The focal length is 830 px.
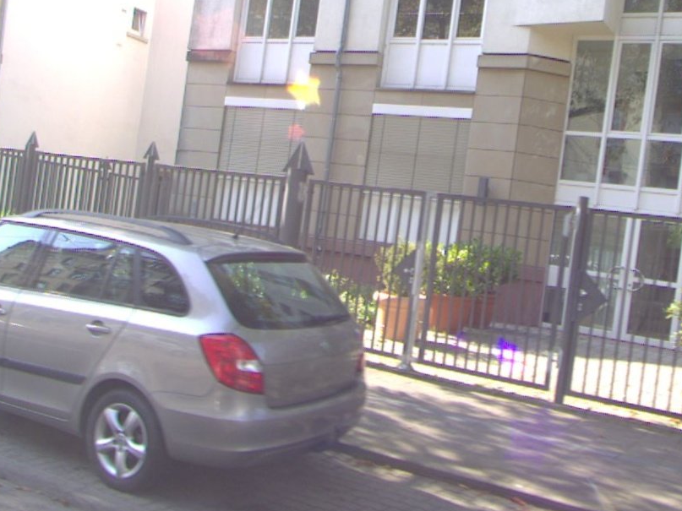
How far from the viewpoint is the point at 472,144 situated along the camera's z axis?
50.2ft

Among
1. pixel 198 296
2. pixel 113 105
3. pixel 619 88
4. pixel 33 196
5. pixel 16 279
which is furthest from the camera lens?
pixel 113 105

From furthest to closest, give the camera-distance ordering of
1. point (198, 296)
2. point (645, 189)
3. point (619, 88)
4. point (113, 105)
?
point (113, 105) > point (619, 88) > point (645, 189) > point (198, 296)

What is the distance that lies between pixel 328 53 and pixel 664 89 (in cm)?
668

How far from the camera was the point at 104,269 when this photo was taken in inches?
199

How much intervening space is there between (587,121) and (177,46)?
1597 centimetres

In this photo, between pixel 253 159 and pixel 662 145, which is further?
pixel 253 159

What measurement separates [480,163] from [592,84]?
9.80ft

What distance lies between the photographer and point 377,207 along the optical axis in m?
16.4

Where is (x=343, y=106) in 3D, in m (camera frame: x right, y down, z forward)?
(0.05, -2.91, 16.82)

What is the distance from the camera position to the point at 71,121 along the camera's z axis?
2558cm

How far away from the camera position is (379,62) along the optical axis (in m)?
16.5

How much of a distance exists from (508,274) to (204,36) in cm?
928

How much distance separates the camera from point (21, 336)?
5.29m

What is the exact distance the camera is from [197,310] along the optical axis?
4.74m

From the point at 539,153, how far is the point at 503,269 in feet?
9.16

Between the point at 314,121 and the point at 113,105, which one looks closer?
the point at 314,121

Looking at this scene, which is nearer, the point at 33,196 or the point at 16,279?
the point at 16,279

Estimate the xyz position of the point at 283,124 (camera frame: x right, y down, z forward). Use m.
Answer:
(-1.21, -2.66, 17.64)

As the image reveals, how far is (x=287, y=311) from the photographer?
4.91 metres

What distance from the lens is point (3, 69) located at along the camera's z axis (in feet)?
76.9

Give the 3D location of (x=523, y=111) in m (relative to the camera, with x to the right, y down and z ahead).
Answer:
(3.30, -2.51, 14.87)

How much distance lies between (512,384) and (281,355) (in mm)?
4775
